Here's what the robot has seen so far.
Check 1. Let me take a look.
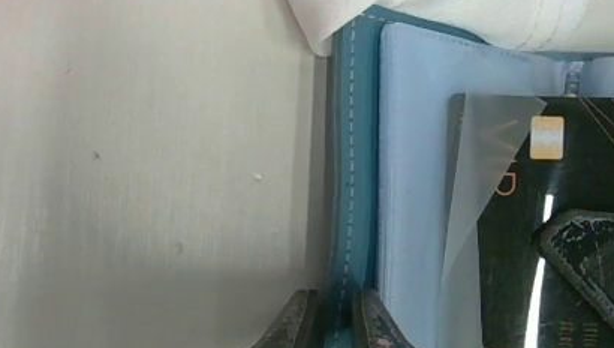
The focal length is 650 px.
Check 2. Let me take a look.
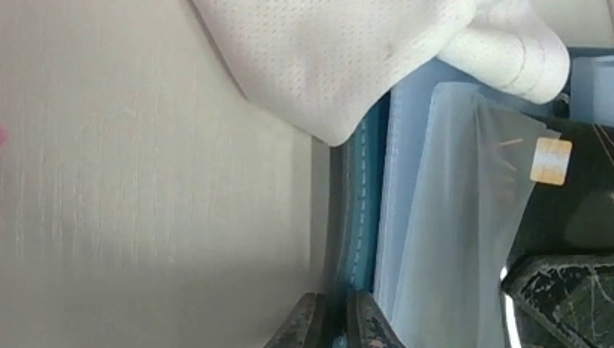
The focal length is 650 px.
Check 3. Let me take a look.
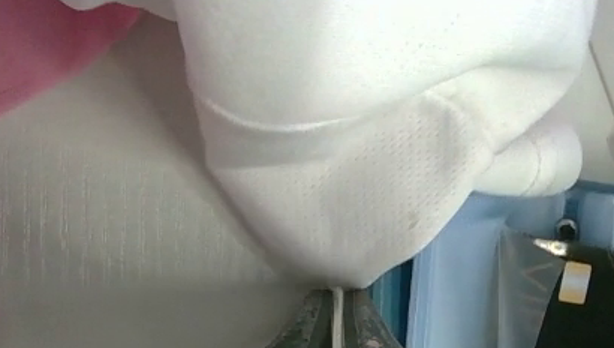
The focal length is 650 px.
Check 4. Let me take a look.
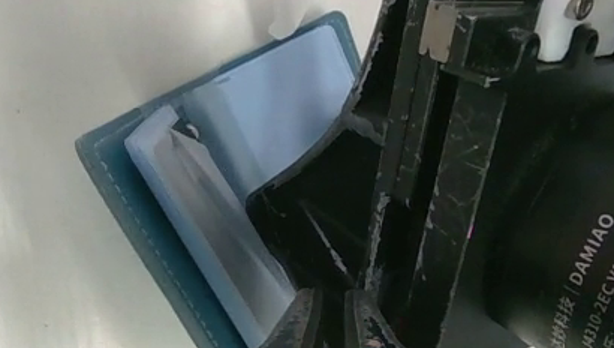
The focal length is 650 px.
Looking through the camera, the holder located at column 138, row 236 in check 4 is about 8.1 inches away.
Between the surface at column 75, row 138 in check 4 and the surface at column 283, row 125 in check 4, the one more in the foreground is the surface at column 75, row 138 in check 4.
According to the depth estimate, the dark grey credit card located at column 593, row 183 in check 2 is 6.0 inches from the camera.
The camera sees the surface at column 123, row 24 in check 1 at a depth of 5.2 inches.
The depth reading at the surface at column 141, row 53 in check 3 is 5.0 inches.
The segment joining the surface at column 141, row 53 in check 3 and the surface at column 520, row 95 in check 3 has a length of 2.8 inches.
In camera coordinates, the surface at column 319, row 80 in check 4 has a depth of 9.9 inches.
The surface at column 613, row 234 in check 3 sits 6.4 inches from the camera.
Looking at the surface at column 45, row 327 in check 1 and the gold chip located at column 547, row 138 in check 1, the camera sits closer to the surface at column 45, row 327 in check 1.
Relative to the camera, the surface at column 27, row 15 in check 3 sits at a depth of 4.4 inches.
